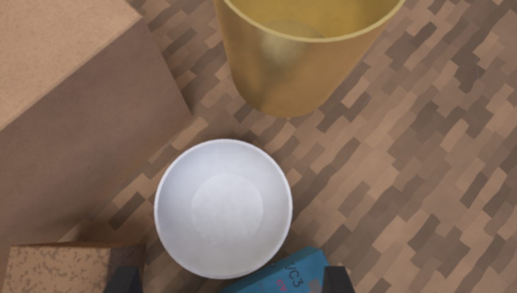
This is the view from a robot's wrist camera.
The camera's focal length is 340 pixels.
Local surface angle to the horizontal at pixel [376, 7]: 87°
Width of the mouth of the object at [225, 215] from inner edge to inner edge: 7.9 cm
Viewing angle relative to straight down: 14°
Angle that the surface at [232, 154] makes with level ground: 68°
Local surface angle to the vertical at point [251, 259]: 22°
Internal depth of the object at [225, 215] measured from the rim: 3.5 cm
